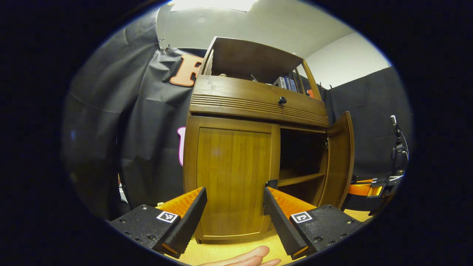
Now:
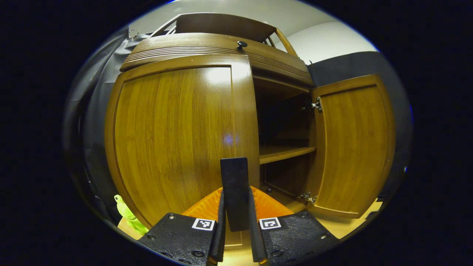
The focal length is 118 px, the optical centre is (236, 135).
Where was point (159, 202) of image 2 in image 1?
[221, 208]
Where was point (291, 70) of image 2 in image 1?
[314, 118]
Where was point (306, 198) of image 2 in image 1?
hidden
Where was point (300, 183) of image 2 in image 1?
[309, 199]
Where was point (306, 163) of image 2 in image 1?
[315, 184]
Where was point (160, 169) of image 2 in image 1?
[229, 188]
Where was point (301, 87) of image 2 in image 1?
[320, 130]
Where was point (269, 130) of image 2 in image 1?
[291, 156]
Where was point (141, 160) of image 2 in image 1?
[216, 183]
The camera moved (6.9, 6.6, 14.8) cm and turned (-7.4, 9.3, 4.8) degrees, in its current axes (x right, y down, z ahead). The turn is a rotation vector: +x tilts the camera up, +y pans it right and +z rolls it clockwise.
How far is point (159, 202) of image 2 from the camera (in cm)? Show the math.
Match in image 1: (221, 208)
Lens distortion: too large to triangulate
Depth by eye ≈ 15.0 cm
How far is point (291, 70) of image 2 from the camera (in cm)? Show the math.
Match in image 1: (314, 118)
Lens distortion: too large to triangulate
Depth by eye ≈ 27.7 cm
